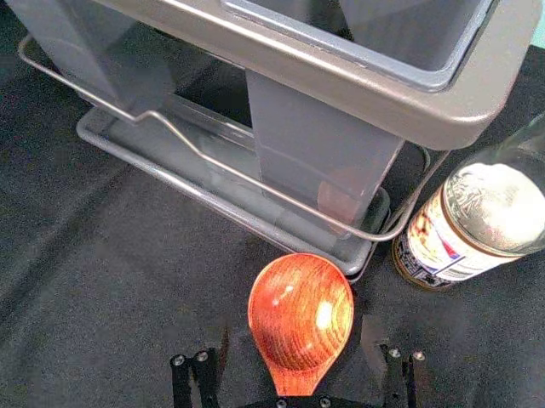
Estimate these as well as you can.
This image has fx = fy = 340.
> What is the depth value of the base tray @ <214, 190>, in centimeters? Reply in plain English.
23.5cm from the camera.
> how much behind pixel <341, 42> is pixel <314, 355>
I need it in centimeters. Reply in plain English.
About 10.5cm.
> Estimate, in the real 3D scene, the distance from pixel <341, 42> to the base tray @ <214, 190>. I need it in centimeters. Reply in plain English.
I get 16.5cm.
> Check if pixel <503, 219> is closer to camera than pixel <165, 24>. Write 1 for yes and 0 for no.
0
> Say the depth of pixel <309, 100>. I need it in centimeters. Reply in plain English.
It's 10.7cm away.
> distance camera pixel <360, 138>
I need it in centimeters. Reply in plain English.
I'd say 11.0cm.
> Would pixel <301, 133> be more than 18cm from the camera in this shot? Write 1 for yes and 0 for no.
0
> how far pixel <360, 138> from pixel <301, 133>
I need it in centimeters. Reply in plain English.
Roughly 2.5cm.
